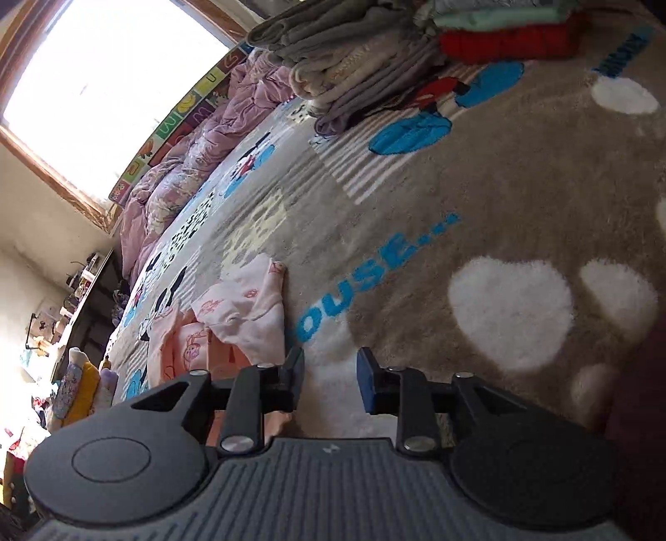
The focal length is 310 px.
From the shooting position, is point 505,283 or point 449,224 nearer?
point 505,283

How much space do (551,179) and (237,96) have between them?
1.58 meters

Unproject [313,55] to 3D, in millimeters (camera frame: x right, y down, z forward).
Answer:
(-24, -343, 382)

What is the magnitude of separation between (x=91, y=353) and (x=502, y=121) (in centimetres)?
256.0

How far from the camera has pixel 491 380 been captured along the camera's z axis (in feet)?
0.43

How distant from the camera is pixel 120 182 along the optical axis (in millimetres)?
1542

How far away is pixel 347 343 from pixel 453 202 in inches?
4.92

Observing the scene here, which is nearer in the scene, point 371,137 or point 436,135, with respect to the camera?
point 436,135

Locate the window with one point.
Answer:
(104, 75)

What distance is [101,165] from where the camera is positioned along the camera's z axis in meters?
1.53

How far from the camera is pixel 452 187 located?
21.6cm

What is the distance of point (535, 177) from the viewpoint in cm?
16.5

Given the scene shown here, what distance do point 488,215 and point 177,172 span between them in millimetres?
1610

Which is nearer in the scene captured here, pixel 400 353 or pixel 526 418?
pixel 526 418

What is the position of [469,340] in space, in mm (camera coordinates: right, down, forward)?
(74, 31, 149)

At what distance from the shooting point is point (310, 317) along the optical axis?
9.68 inches

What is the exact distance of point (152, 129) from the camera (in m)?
1.53

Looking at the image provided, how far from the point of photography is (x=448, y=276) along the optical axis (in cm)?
17.9
